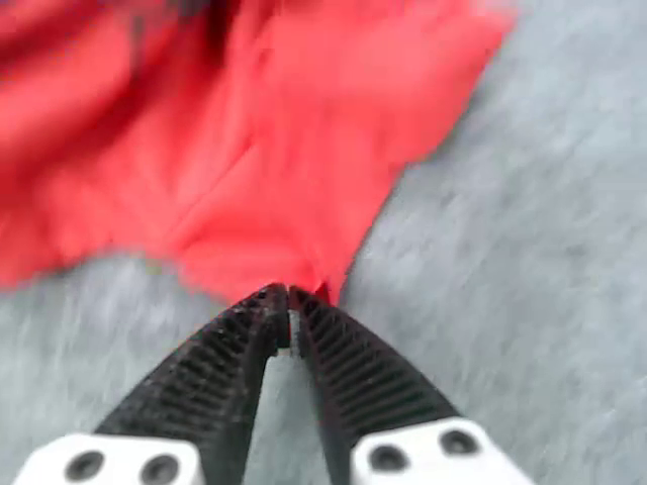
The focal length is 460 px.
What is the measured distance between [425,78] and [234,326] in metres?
0.099

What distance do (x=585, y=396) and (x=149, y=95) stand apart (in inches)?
7.21

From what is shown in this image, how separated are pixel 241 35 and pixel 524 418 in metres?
0.164

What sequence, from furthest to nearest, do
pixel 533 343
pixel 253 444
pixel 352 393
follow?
1. pixel 533 343
2. pixel 253 444
3. pixel 352 393

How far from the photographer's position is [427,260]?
161 mm

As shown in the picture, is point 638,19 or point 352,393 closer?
point 352,393

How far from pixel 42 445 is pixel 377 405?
104 mm

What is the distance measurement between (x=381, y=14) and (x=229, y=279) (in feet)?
0.345

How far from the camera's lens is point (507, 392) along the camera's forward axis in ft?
0.524

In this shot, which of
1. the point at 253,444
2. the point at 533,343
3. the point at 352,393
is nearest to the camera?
the point at 352,393

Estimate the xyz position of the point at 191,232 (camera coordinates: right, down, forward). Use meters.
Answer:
(-0.040, -0.001, 0.144)

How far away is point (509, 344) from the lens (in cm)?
16.2

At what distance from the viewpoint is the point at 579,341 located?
0.552 feet

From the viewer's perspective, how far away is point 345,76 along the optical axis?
0.506 feet

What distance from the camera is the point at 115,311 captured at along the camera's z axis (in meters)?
0.141

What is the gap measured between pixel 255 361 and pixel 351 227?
6.5cm

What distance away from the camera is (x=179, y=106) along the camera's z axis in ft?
0.496

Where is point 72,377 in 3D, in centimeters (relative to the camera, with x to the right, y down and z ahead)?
(-7.2, 4.1, 13.6)

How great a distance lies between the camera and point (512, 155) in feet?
0.569

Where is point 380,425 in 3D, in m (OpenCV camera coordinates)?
(0.011, 0.034, 0.083)

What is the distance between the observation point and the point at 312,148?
156 mm

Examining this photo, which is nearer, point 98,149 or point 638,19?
point 98,149

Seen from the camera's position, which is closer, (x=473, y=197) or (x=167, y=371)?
(x=167, y=371)
